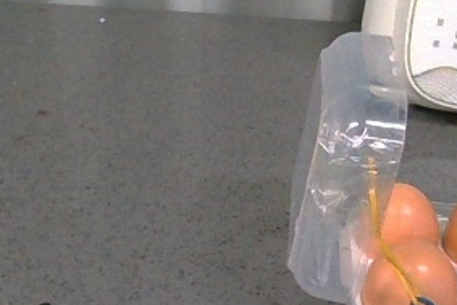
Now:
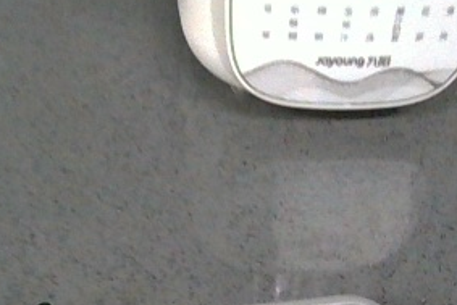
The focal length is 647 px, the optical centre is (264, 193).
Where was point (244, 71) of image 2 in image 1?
[415, 73]
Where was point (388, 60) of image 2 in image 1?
out of view
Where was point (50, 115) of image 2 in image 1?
[256, 103]
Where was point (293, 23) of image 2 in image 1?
out of view
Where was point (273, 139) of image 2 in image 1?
[430, 134]
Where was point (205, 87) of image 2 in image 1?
hidden
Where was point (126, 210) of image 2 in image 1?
hidden
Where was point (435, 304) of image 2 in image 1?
out of view
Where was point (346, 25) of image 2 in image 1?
out of view
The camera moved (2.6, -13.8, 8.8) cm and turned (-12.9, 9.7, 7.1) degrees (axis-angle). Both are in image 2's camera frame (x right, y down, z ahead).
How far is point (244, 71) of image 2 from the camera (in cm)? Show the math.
Same point in image 1: (415, 73)
Lens distortion: small
With the camera's turn undone = (415, 73) rotated by (12.9, -9.7, -7.1) degrees = (283, -94)
Shift in y = -94 - 71 = -165 px
Pixels from centre = -94 - 193 = -287 px
Depth = (focal length × move down - pixels from centre × move ahead) / shift = (647 × (-13.8) - (-287) × 8.8) / (-165) = (-8928.6 - (-2525.6)) / (-165) = -6403 / (-165) = 38.8 cm
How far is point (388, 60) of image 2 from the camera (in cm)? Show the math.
Same point in image 1: out of view, so can't triangulate
Estimated depth ≈ 39.0 cm
